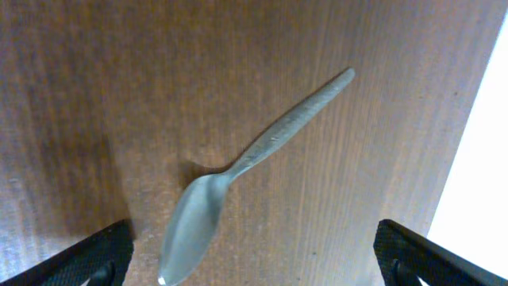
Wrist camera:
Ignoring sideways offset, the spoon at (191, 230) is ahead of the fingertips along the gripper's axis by 11 millimetres.
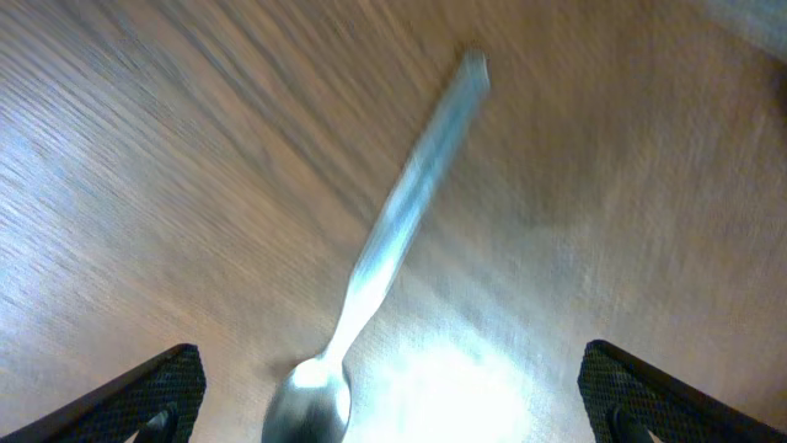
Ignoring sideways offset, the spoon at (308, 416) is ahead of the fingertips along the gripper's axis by 22 millimetres.
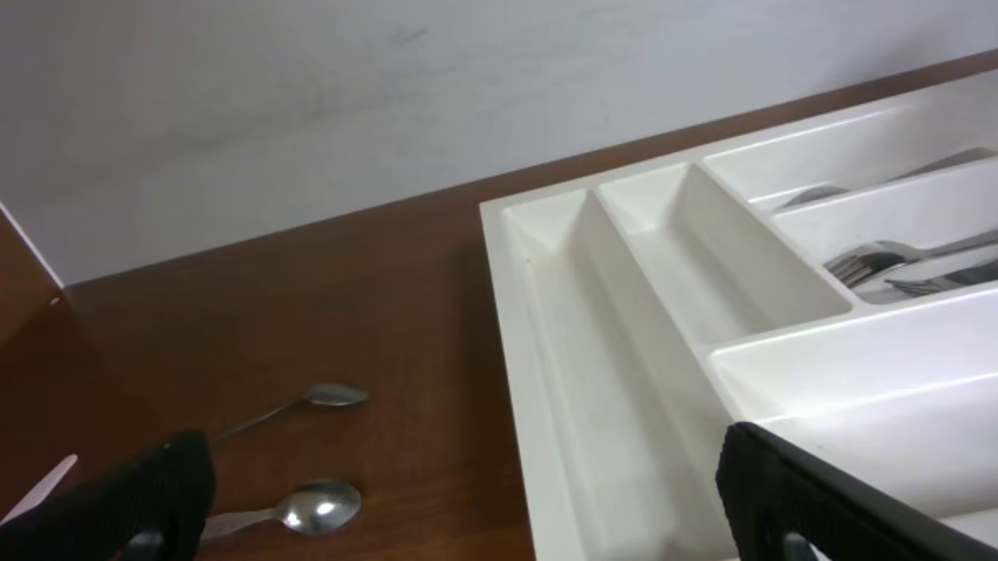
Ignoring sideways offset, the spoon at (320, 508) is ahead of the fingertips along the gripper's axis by 127 millimetres.
